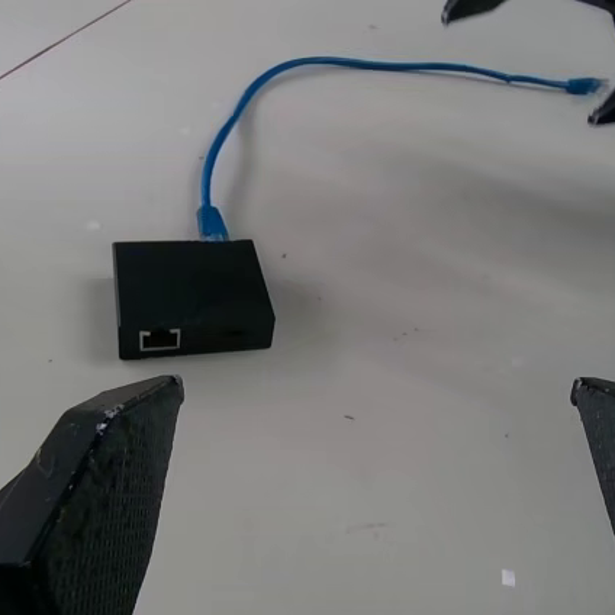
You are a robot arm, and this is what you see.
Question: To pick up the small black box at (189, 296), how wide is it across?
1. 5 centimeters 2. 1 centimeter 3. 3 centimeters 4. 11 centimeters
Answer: 1

